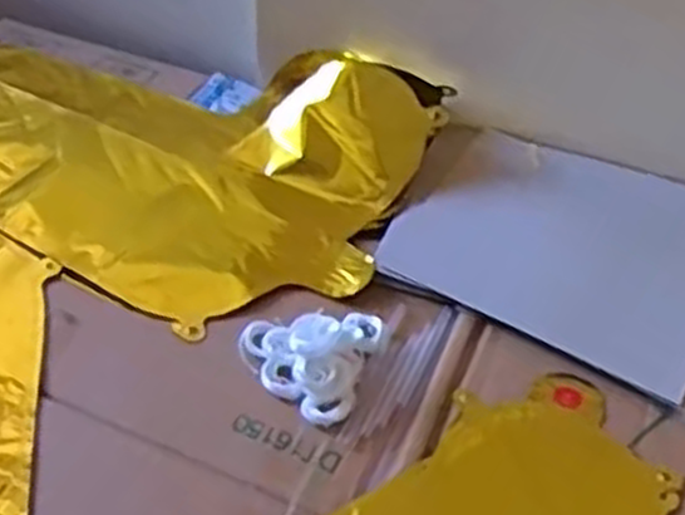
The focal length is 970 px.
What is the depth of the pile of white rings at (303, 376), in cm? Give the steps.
Endpoints: (236, 342), (386, 342)
Actual span ≈ 8.7 cm
Apparent span = 386 - 236 = 150 px
Depth = focal length × actual span / apparent span = 970 × 8.7 / 150 = 56.3 cm
